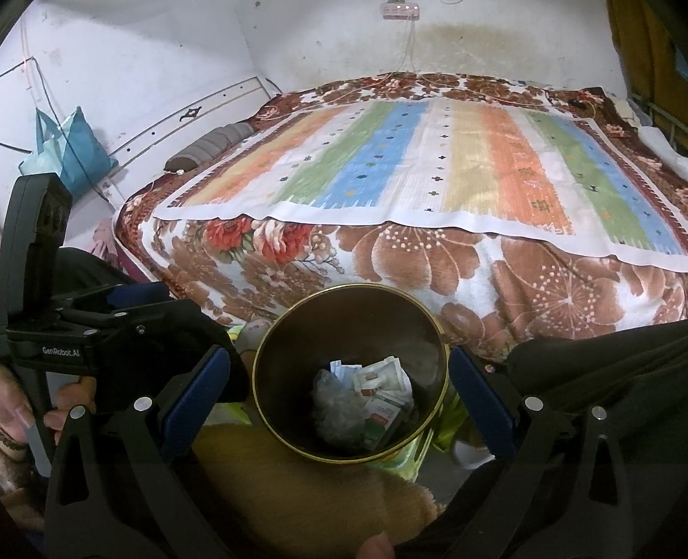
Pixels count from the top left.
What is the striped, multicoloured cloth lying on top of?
A bed with a floral cover

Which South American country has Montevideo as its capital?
Montevideo is the capital of Uruguay.

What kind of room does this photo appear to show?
It appears to show a bedroom with pale, worn walls.

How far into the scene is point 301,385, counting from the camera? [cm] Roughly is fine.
The camera is 43 centimeters from point 301,385.

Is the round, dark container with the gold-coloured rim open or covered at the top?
Open

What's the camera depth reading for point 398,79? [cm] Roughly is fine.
Its depth is about 109 centimeters.

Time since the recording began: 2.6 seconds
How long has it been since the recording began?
It has been 2.6 seconds since the recording began.

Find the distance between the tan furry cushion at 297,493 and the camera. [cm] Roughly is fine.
Approximately 23 centimeters.

